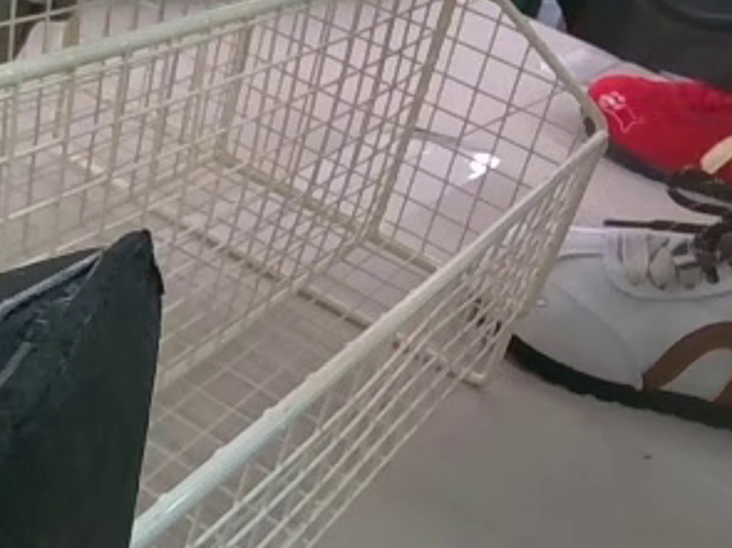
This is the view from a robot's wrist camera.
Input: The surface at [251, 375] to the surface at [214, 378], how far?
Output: Straight-line distance, the surface at [251, 375] to the surface at [214, 378]: 1.3 centimeters.
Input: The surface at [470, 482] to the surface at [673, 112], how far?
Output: Straight-line distance, the surface at [470, 482] to the surface at [673, 112]: 33.0 centimeters.
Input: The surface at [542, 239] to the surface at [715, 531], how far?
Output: Straight-line distance, the surface at [542, 239] to the surface at [715, 531]: 11.4 centimeters.
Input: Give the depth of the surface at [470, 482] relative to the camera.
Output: The surface at [470, 482] sits 32.4 centimeters from the camera.
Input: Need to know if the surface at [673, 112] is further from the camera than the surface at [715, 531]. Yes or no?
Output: yes
